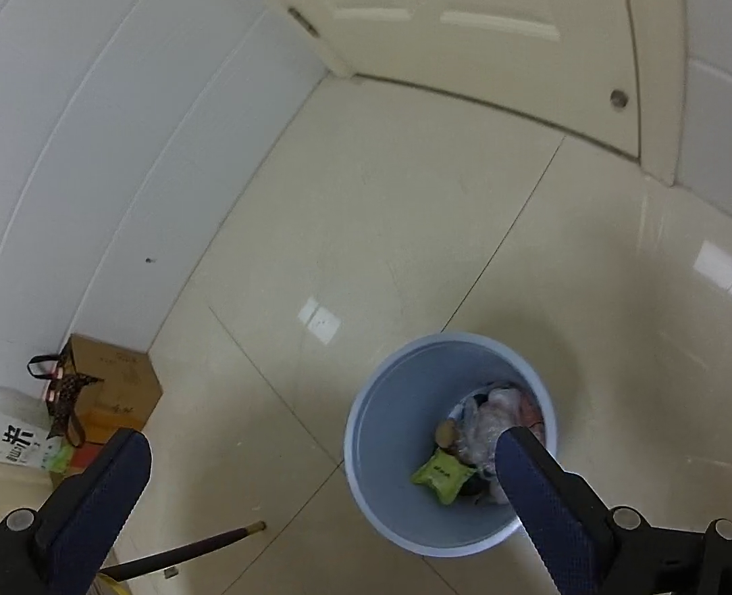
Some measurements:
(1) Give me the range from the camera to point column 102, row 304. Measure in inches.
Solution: about 40.1 in
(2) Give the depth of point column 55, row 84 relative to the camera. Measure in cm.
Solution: about 66.0 cm
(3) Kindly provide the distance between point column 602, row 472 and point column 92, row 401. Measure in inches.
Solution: about 46.1 in
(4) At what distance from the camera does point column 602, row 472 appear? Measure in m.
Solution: about 0.520 m
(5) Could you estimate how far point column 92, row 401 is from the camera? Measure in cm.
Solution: about 92.1 cm
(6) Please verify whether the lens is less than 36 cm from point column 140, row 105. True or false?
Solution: false
